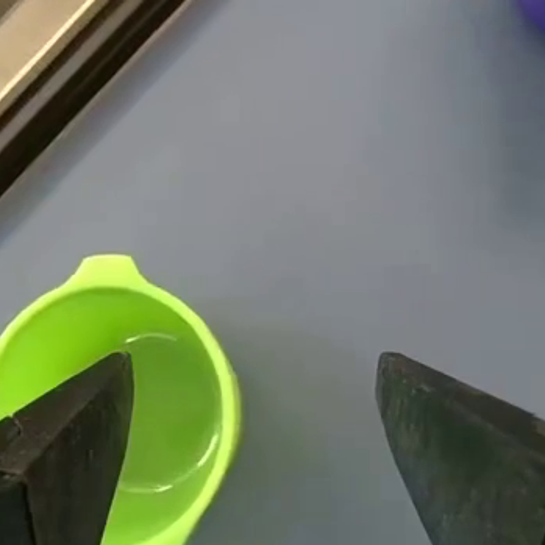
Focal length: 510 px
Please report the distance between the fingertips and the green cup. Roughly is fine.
9 cm
